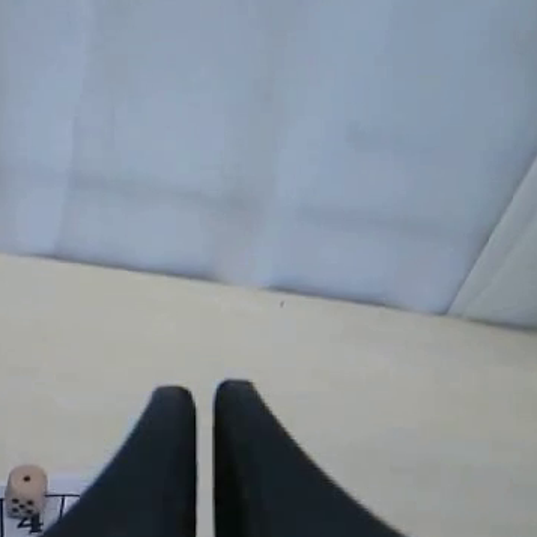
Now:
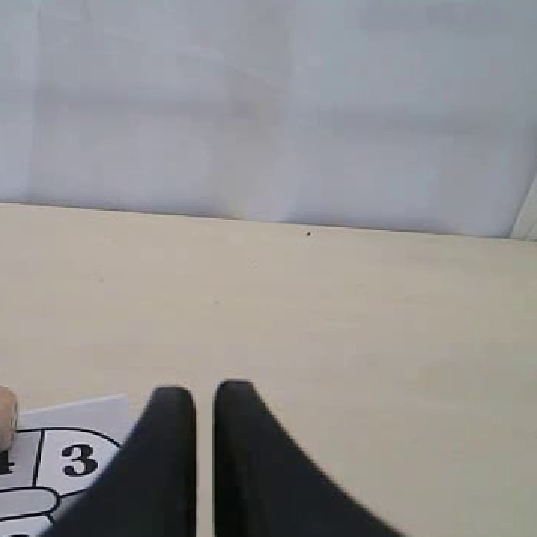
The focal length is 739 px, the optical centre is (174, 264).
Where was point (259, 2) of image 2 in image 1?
[255, 132]
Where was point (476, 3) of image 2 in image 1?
[432, 146]
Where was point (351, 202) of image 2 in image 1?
[321, 277]
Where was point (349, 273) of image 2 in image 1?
[310, 346]
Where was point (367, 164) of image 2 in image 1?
[336, 251]
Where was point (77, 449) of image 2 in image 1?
hidden
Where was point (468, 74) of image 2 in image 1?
[423, 195]
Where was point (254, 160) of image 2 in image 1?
[244, 241]
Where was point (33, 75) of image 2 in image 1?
[68, 169]
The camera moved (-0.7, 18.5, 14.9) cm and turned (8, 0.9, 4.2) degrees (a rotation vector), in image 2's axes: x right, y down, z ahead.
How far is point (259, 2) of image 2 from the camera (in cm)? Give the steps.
Same point in image 1: (255, 132)
Lens distortion: small
Corrected for the turn = (255, 132) rotated by (-8, -0.9, -4.2) degrees = (236, 232)
Disparity in y = 232 - 2 = 230 px
Pixels from centre = 232 - 264 = -32 px
Depth = (focal length * move down - pixels from centre * move ahead) / disparity = (739 * 18.5 - (-32) * 14.9) / 230 = (13671.5 - (-476.8)) / 230 = 14148.3 / 230 = 61.5 cm
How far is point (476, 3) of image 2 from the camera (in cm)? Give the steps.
Same point in image 1: (432, 146)
Lens distortion: small
Corrected for the turn = (432, 146) rotated by (-8, -0.9, -4.2) degrees = (410, 233)
Disparity in y = 233 - 3 = 230 px
Pixels from centre = 233 - 264 = -31 px
Depth = (focal length * move down - pixels from centre * move ahead) / disparity = (739 * 18.5 - (-31) * 14.9) / 230 = (13671.5 - (-461.9)) / 230 = 14133.4 / 230 = 61.4 cm
